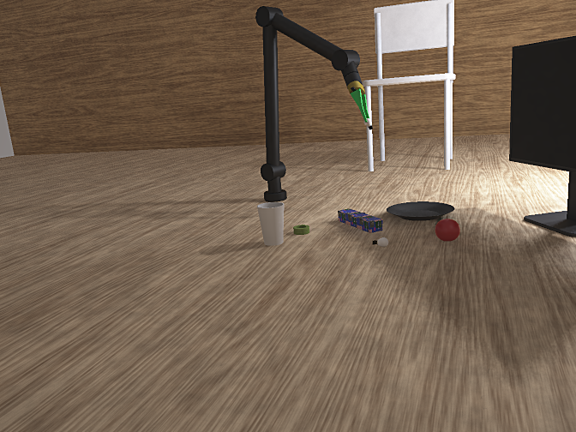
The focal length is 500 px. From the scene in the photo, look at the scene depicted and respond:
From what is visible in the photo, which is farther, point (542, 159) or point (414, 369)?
point (542, 159)

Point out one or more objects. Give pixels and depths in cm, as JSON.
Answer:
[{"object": "cup", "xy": [272, 222], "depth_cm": 140.8}, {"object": "plate", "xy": [420, 210], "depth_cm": 168.7}, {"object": "box", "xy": [360, 220], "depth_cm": 151.9}]

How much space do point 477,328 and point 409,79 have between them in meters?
1.792

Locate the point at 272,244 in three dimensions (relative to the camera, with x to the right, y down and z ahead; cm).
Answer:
(-4.6, 8.2, 143.1)

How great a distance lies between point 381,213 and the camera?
5.613 ft

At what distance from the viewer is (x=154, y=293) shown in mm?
1137

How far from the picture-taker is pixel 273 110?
6.390 ft

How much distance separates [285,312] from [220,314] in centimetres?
13.0

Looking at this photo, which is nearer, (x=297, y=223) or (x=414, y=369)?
(x=414, y=369)

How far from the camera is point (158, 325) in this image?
97.1cm

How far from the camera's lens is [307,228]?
1.522 m

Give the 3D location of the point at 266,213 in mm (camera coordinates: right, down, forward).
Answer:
(-62, -6, 1402)

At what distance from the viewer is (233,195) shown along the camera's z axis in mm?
2226

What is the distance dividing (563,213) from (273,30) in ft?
3.859

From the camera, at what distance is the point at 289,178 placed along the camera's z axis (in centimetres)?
257.0

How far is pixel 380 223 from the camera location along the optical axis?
4.879ft

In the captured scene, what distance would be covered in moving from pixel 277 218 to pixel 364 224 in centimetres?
27.6

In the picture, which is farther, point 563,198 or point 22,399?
point 563,198
